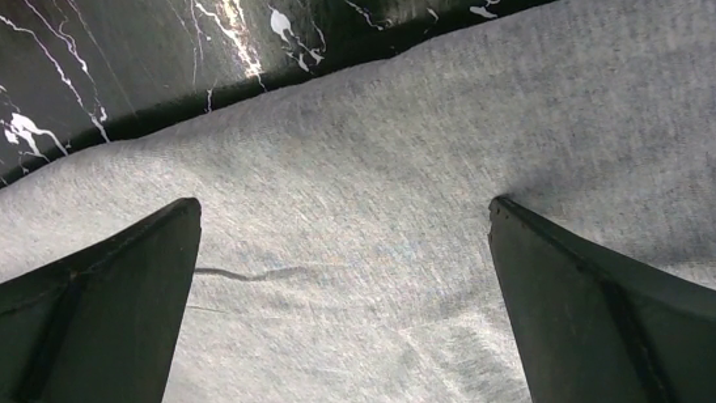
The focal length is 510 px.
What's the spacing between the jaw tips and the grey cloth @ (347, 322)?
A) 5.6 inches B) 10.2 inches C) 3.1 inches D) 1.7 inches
C
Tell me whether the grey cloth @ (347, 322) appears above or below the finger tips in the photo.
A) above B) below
B
